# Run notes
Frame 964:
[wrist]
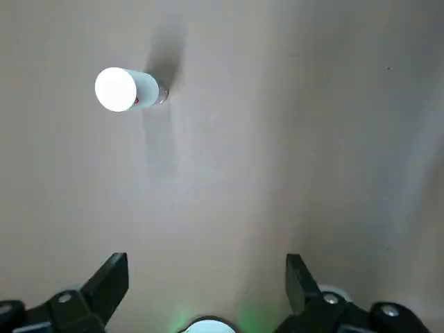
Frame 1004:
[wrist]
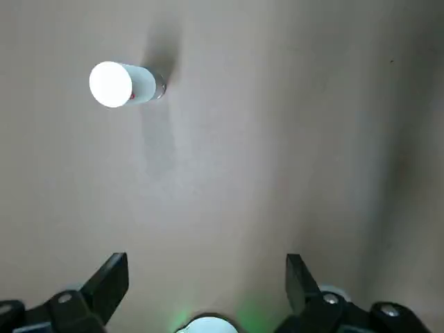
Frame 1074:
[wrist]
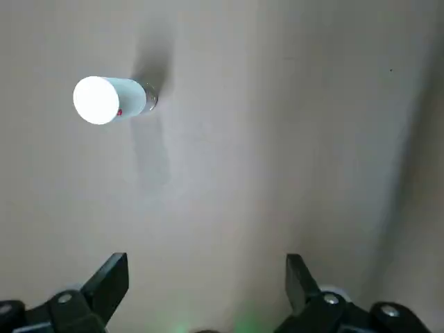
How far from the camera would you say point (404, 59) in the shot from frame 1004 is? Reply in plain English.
The camera's distance to point (404, 59) in the shot from frame 1004 comes out to 0.494 meters.
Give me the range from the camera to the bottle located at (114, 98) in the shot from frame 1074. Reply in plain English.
The depth of the bottle located at (114, 98) in the shot from frame 1074 is 0.337 meters.
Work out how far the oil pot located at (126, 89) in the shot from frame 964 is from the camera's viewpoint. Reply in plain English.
Judging by eye, the oil pot located at (126, 89) in the shot from frame 964 is 0.372 meters from the camera.
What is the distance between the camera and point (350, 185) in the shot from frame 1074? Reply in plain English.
From where the picture was taken, point (350, 185) in the shot from frame 1074 is about 0.544 meters away.
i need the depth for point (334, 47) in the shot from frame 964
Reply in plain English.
Point (334, 47) in the shot from frame 964 sits 0.504 meters from the camera.
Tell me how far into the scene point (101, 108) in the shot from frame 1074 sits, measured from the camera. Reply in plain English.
From where the picture was taken, point (101, 108) in the shot from frame 1074 is about 0.341 meters away.
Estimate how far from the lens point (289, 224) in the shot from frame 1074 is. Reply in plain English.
The camera sees point (289, 224) in the shot from frame 1074 at a depth of 0.574 meters.
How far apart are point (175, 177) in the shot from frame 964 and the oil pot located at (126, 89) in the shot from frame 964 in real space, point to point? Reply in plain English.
Between point (175, 177) in the shot from frame 964 and the oil pot located at (126, 89) in the shot from frame 964, the distance is 0.257 meters.
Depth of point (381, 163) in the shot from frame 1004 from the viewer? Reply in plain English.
The camera sees point (381, 163) in the shot from frame 1004 at a depth of 0.555 meters.
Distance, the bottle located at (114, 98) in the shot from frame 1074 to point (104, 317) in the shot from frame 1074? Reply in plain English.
From the bottle located at (114, 98) in the shot from frame 1074 to point (104, 317) in the shot from frame 1074 it is 0.278 meters.
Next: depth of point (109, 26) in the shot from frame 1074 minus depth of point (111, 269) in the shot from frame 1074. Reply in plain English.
How much farther point (109, 26) in the shot from frame 1074 is than point (111, 269) in the shot from frame 1074 from the camera: 0.352 meters.
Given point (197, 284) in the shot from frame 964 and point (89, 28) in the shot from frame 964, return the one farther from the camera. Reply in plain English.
Checking point (197, 284) in the shot from frame 964 against point (89, 28) in the shot from frame 964, the farther from the camera turns out to be point (197, 284) in the shot from frame 964.
